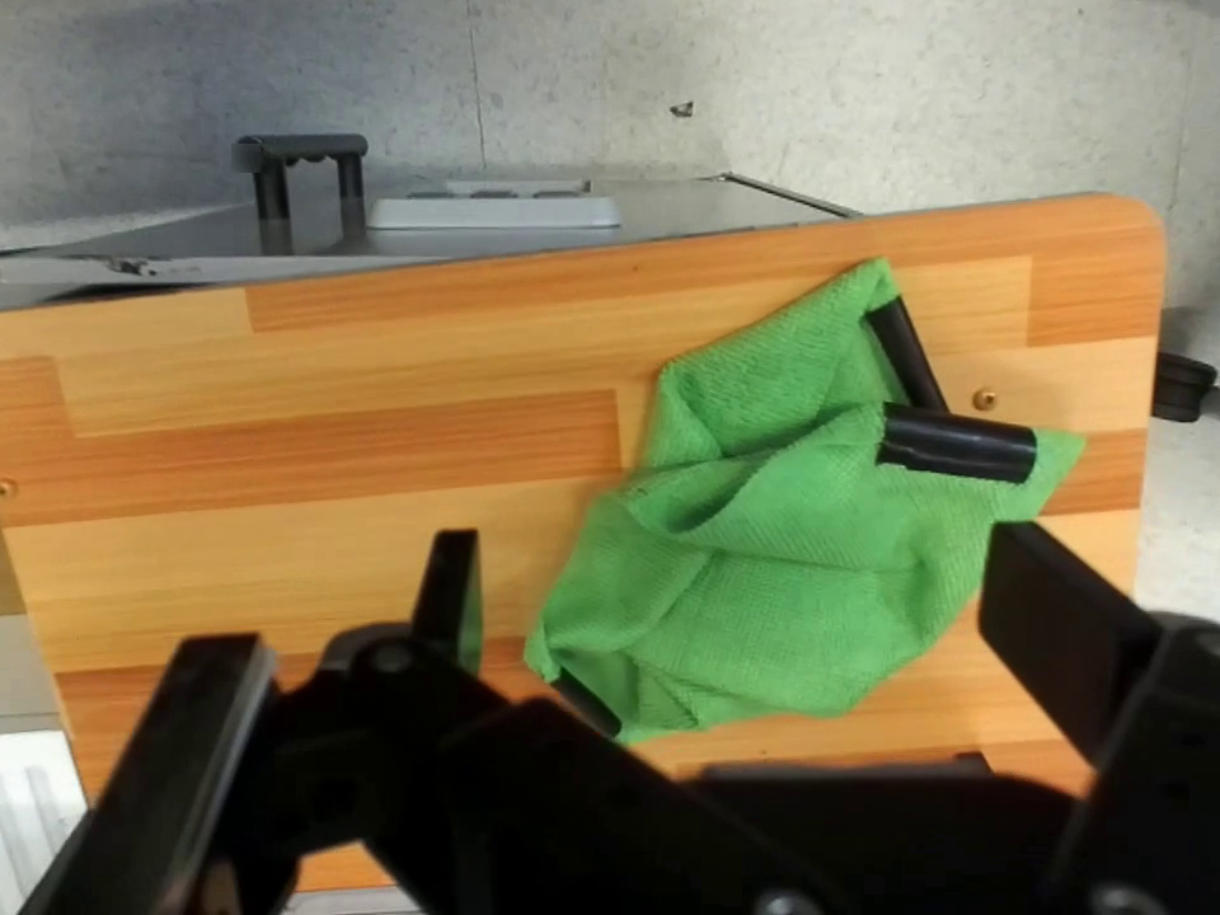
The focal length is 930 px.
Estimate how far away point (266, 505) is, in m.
0.336
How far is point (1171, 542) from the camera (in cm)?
108.2
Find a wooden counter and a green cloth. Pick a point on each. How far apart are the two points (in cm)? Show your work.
Wooden counter: pixel (300, 561), depth ≈ 34.4 cm
Green cloth: pixel (783, 573), depth ≈ 31.6 cm
Difference in the image plane ≈ 17.2 cm
Depth difference = 34.4 − 31.6 = 2.8 cm
Total distance = √(difference in the image plane² + depth difference²) = √(17.2² + 2.8²) = 17.4 cm
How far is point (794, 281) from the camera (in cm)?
31.0
